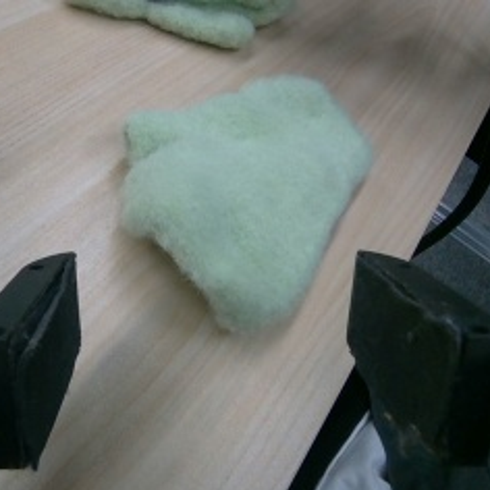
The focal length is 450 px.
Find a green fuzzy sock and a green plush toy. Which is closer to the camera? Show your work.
Green fuzzy sock: pixel (250, 162), depth ≈ 15.7 cm
Green plush toy: pixel (219, 23), depth ≈ 20.8 cm
Compare the depths: 15.7 < 20.8
Closer to the camera: green fuzzy sock
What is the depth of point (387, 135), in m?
0.220
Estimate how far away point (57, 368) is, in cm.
8.2
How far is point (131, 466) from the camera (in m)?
0.121
